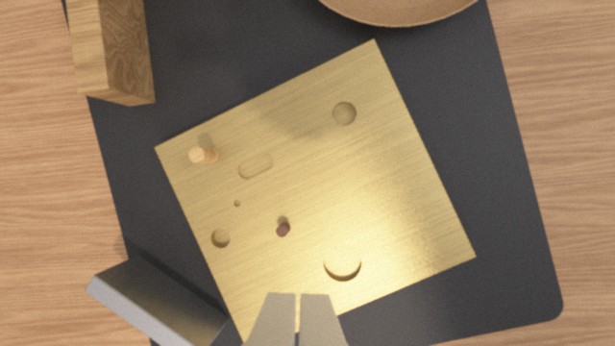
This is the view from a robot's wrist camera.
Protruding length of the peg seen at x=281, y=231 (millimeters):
13
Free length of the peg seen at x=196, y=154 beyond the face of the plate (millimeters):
27
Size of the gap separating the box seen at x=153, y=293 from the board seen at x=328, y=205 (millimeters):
8
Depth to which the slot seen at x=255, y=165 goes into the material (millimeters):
4
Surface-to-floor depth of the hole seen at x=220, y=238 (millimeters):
8
